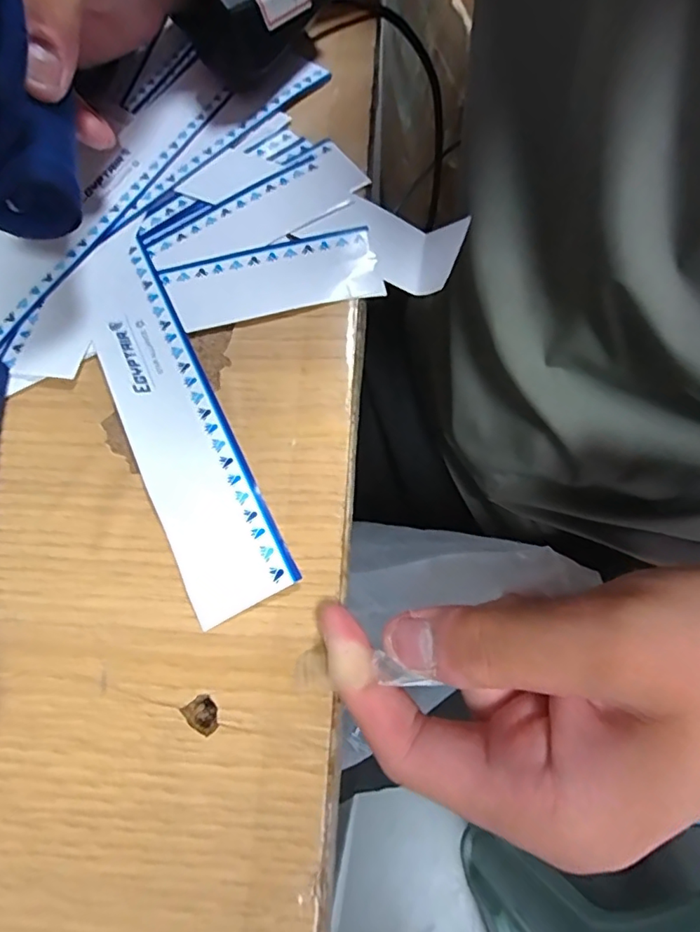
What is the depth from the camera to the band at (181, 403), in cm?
19.9
